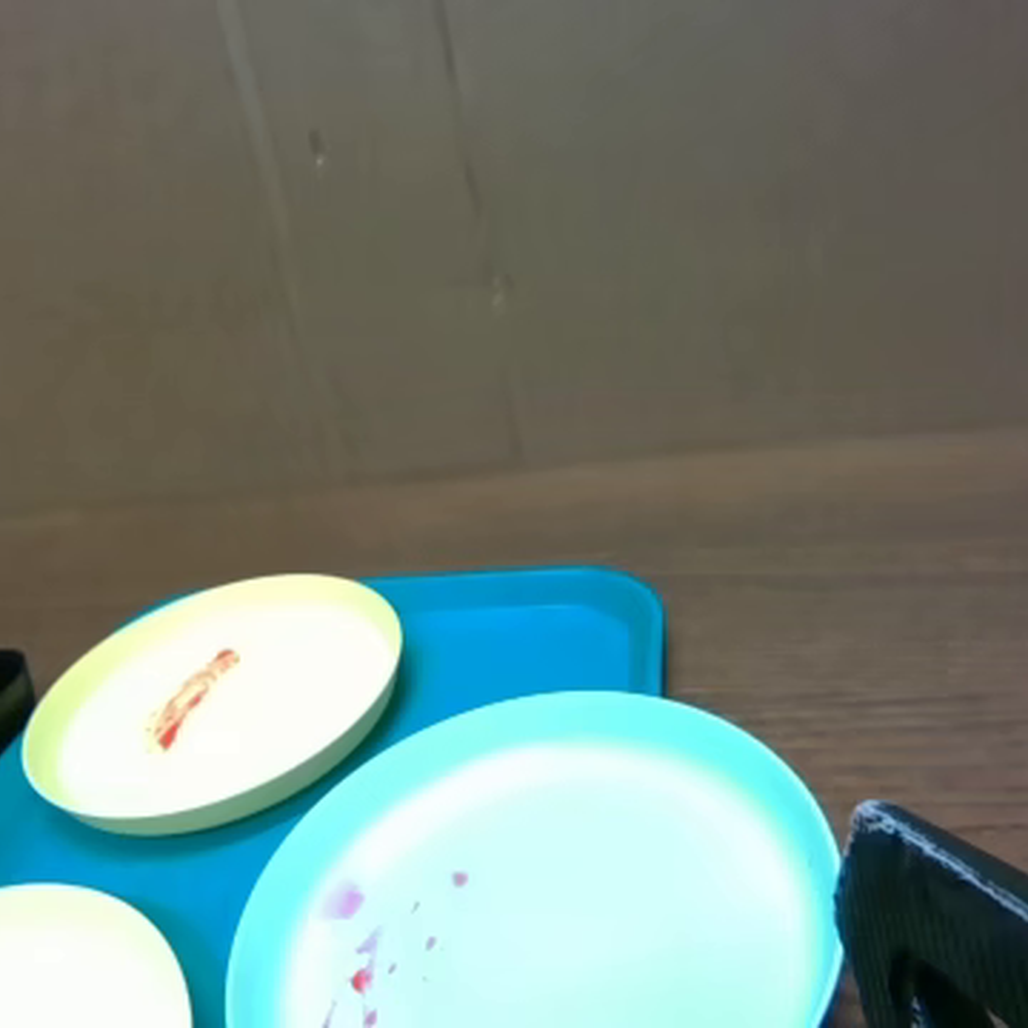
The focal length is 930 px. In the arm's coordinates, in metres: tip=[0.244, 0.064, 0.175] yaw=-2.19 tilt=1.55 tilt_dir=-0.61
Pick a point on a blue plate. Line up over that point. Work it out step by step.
Blue plate: at (558, 855)
Where the gripper would land: below the image
Gap right in the image ≈ 0.017 m
Gap up in the image ≈ 0.163 m
Image right, in the arm's axes = (cos(yaw), sin(yaw)) = (cos(-2.19), sin(-2.19)) = (-0.580, -0.814)
Image up, in the arm's axes = (-sin(yaw), cos(yaw)) = (0.814, -0.580)
Move = gap right × image right + gap up × image up = 0.017 × (-0.580, -0.814) + 0.163 × (0.814, -0.580) = (0.123, -0.108) m
Goal = tip + move = (0.244, 0.064) + (0.123, -0.108) = (0.367, -0.044) m
Distance to move = √(0.123² + (-0.108)²) = 0.164 m
Lined up already (within 0.02 m)? 0.164 ≥ 0.02, so no
